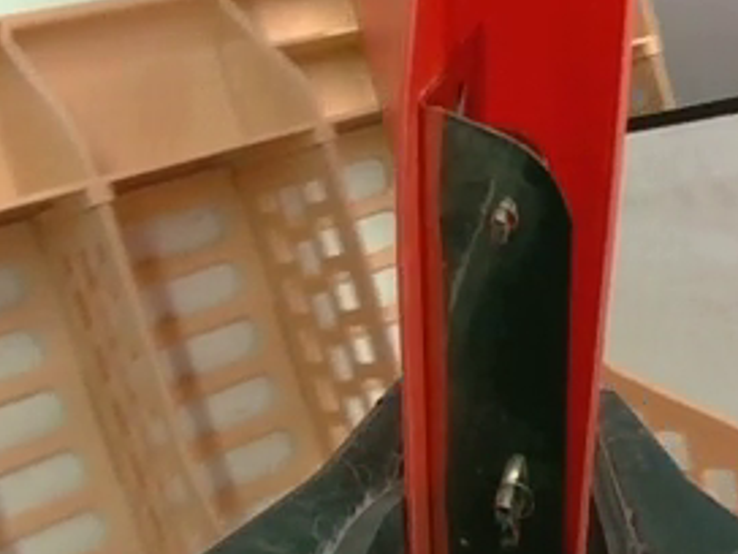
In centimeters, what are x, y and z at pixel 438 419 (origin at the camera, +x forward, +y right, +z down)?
(10.1, 0.6, 1.2)

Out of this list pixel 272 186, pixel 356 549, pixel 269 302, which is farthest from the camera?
pixel 269 302

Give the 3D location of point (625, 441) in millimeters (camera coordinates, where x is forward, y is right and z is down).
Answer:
(117, 26, 17)

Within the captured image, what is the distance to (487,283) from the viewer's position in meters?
0.099

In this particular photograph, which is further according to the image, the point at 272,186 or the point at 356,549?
the point at 272,186

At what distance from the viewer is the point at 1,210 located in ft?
1.222

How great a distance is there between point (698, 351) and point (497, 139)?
0.392 meters

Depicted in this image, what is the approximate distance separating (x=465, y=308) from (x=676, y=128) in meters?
0.387

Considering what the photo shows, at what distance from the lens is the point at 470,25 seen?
0.096 meters

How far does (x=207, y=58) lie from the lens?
1.499 ft

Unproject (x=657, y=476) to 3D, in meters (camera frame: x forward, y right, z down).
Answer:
(0.107, 0.027, 0.018)

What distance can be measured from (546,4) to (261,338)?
1.332 ft

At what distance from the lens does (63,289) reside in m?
0.446

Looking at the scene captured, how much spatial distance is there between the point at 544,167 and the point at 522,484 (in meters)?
0.027

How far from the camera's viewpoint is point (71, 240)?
1.354 feet

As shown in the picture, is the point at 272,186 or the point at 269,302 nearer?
the point at 272,186

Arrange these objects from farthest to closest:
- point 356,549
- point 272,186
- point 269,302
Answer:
point 269,302
point 272,186
point 356,549

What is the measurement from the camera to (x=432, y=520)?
100 millimetres

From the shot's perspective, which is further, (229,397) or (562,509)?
(229,397)

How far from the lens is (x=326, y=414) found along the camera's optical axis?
1.606ft

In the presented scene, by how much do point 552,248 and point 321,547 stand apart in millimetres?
31

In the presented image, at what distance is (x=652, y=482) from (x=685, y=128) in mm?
378

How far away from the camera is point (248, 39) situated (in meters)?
0.438
